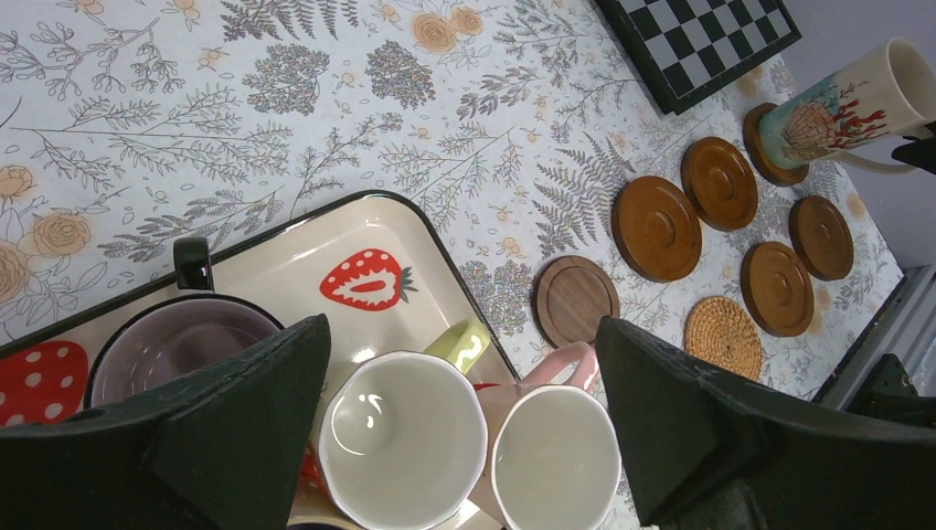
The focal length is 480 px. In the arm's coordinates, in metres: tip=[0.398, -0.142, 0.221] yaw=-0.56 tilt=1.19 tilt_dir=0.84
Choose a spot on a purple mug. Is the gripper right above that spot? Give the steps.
Purple mug: pixel (128, 370)
Going straight down, the gripper lands at: (390, 357)
Error right in the image ~ -0.118 m
Error up in the image ~ -0.006 m
Image right, in the arm's axes = (cos(yaw), sin(yaw)) = (cos(-0.56), sin(-0.56)) = (0.847, -0.531)
Image up, in the arm's axes = (-sin(yaw), cos(yaw)) = (0.531, 0.847)
Move = error right * image right + error up * image up = -0.118 * (0.847, -0.531) + (-0.006) * (0.531, 0.847) = (-0.103, 0.058) m
New position = tip + move = (0.398, -0.142) + (-0.103, 0.058) = (0.295, -0.084) m
Length of the move = sqrt((-0.103)**2 + 0.058**2) = 0.118 m
Lined up (within 0.02 m)? 0.118 >= 0.02, so no
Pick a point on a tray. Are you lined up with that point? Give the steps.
Tray: pixel (274, 269)
Going straight down, the gripper lands at: (390, 357)
Error right in the image ~ -0.056 m
Error up in the image ~ 0.066 m
Image right, in the arm's axes = (cos(yaw), sin(yaw)) = (cos(-0.56), sin(-0.56)) = (0.847, -0.531)
Image up, in the arm's axes = (-sin(yaw), cos(yaw)) = (0.531, 0.847)
Move = error right * image right + error up * image up = -0.056 * (0.847, -0.531) + 0.066 * (0.531, 0.847) = (-0.012, 0.086) m
New position = tip + move = (0.398, -0.142) + (-0.012, 0.086) = (0.386, -0.056) m
Length of the move = sqrt((-0.012)**2 + 0.086**2) = 0.087 m
Lined up (within 0.02 m)? 0.087 >= 0.02, so no
